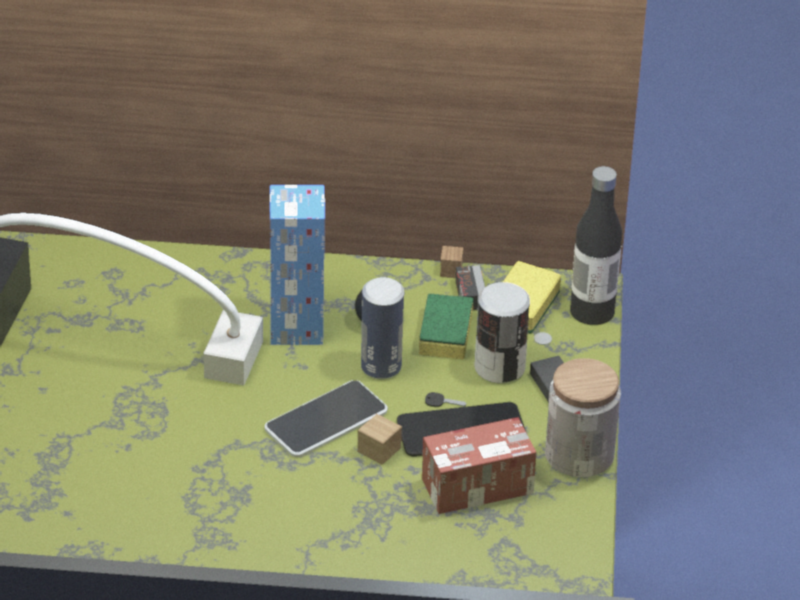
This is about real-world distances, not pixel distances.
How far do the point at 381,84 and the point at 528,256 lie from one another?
37.4cm

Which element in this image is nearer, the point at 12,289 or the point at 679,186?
the point at 12,289

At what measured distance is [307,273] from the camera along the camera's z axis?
12.623 feet

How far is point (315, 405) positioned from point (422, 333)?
182mm

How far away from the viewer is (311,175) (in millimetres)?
4399

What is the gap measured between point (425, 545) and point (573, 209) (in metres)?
0.894

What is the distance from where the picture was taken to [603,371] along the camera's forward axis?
12.156ft

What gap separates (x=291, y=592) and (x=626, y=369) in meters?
2.021

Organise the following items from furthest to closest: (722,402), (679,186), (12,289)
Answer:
(679,186) > (722,402) > (12,289)

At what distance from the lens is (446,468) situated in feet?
11.980

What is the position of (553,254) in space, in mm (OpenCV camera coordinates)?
(228, -68, 4460)

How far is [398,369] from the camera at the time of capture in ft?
12.727

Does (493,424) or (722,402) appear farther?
(722,402)

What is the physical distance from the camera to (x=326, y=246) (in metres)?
4.484

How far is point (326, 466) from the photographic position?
12.314ft

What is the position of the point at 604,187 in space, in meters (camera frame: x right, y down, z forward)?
(0.261, -0.144, 3.840)

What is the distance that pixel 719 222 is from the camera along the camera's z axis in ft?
18.082
